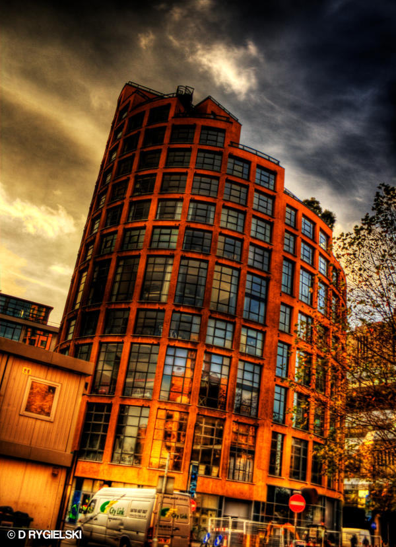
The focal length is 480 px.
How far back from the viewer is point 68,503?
122 ft

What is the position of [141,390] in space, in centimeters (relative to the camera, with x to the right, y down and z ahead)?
(-453, 941, 3828)

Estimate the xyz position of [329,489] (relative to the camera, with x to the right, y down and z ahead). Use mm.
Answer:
(12714, 20807, 46000)

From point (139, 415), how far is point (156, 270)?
1268cm

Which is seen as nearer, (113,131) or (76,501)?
(76,501)

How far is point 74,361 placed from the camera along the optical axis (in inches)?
662

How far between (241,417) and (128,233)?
2003 cm

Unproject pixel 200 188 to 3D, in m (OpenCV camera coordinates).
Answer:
(0.22, -8.22, 46.16)

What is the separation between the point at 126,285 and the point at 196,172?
42.5 feet

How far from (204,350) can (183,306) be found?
13.8 ft

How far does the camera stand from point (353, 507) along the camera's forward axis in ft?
189

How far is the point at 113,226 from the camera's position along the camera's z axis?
46875 millimetres

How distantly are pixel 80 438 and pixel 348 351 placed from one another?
26521 millimetres

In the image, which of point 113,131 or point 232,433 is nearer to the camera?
point 232,433

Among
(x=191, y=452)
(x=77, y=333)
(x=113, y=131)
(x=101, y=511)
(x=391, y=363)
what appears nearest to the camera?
(x=391, y=363)

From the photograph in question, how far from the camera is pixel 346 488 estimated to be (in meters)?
54.7

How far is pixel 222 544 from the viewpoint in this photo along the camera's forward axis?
20734mm

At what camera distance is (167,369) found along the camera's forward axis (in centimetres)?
3859

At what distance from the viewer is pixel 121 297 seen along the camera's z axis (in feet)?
141

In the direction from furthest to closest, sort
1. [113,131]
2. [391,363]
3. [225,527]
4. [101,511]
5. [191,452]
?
[113,131], [191,452], [225,527], [101,511], [391,363]

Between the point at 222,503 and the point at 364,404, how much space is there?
881 inches

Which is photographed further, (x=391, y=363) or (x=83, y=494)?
(x=83, y=494)

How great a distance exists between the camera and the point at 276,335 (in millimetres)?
43375
